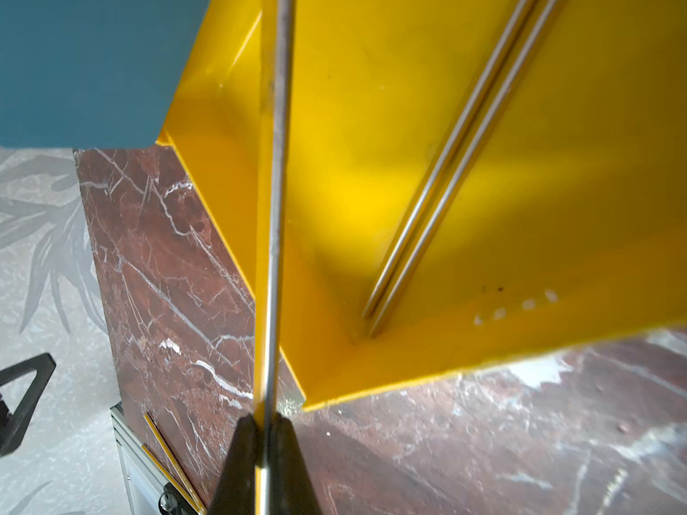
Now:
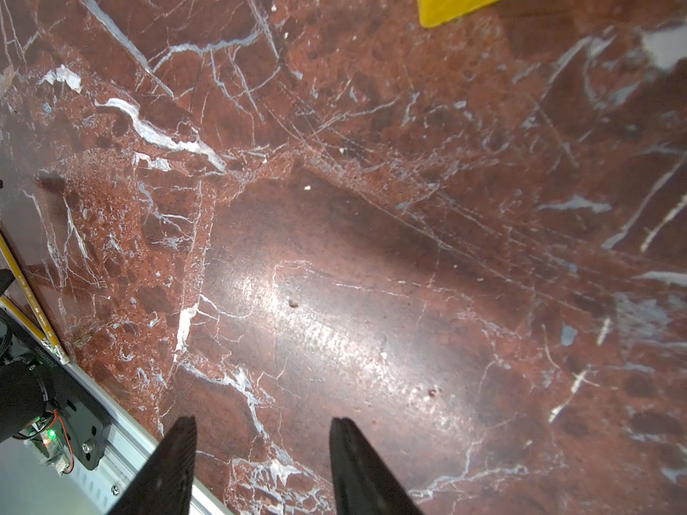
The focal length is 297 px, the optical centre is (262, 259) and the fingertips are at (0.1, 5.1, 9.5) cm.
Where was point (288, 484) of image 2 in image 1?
out of view
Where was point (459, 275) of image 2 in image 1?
out of view
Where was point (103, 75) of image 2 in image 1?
[190, 347]
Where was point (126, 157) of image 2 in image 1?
[215, 396]
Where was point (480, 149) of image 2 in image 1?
[430, 425]
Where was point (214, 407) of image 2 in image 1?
out of view
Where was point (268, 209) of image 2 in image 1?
[309, 443]
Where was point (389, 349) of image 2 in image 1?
out of view
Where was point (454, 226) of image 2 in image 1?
[439, 479]
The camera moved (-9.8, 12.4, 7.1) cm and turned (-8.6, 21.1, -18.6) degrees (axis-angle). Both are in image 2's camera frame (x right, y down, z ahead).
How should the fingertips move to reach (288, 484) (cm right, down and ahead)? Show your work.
Same point in image 1: out of view, so can't triangulate
Depth ≈ 21.0 cm
Right of the camera ≈ 1.9 cm
Down from the camera ≈ 14.8 cm
Offset = (right, down, depth) − fingertips = (1.9, 14.8, 21.0) − (0.1, 5.1, 9.5) = (1.8, 9.7, 11.5) cm
Is that point where the fingertips would close? no
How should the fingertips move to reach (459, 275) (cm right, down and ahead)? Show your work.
Same point in image 1: out of view, so can't triangulate
Depth ≈ 14.5 cm
Right of the camera = (x − centre x) × depth ÷ focal length = (459 − 262) × 14.5 ÷ 297 = 9.6 cm
Down from the camera = (y − centre y) × depth ÷ focal length = (275 − 259) × 14.5 ÷ 297 = 0.8 cm
Offset = (right, down, depth) − fingertips = (9.6, 0.8, 14.5) − (0.1, 5.1, 9.5) = (9.5, -4.3, 5.0) cm
Is that point where the fingertips would close? no
